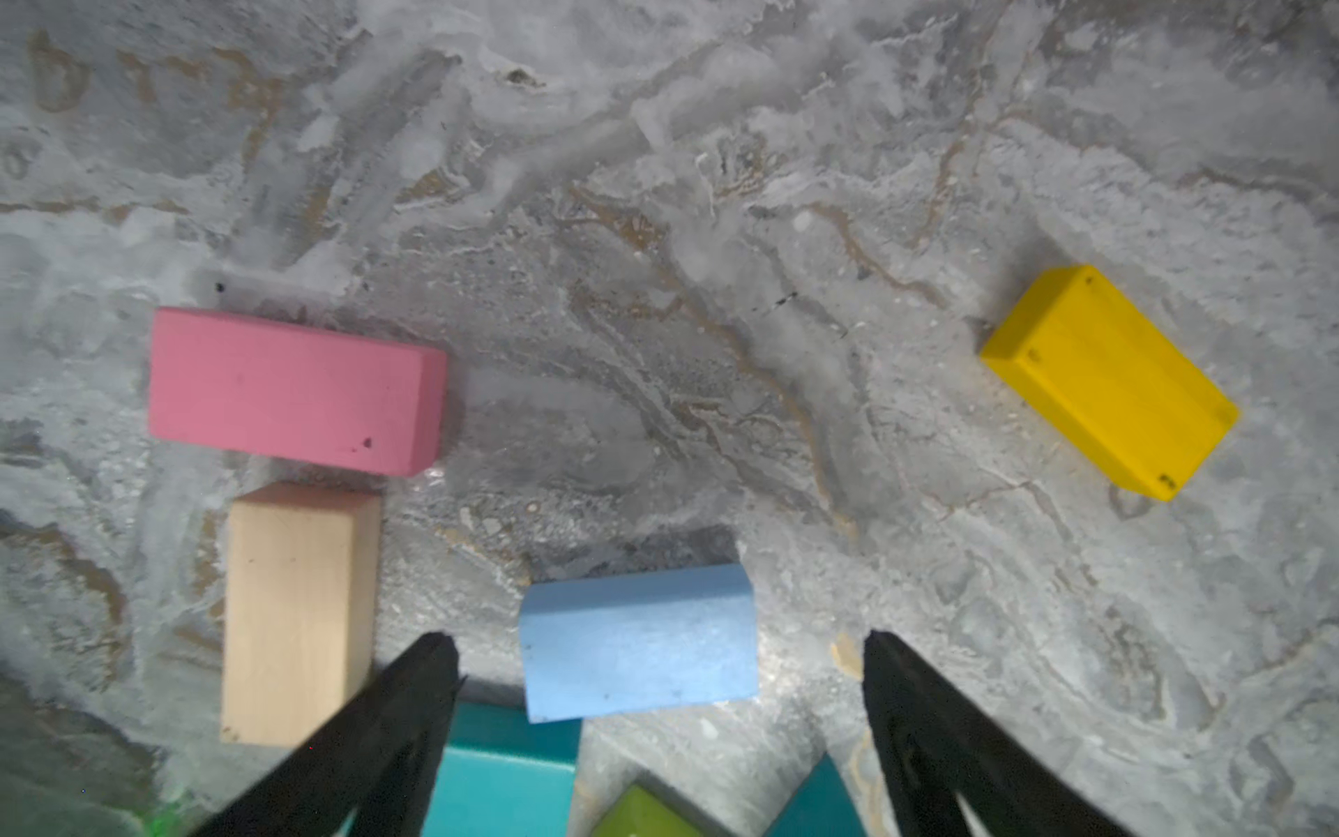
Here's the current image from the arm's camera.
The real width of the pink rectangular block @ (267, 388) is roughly 3 cm.
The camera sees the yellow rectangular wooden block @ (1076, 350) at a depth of 12 cm.
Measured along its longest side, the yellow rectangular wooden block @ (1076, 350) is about 6 cm.
